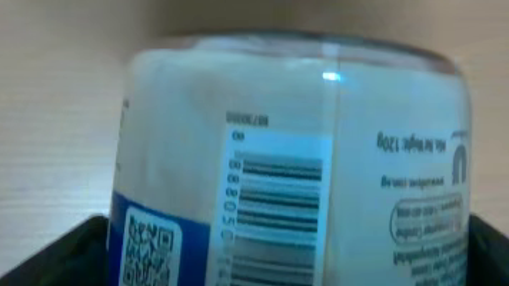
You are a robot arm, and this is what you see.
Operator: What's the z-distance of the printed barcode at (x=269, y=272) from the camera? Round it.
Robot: ~6cm
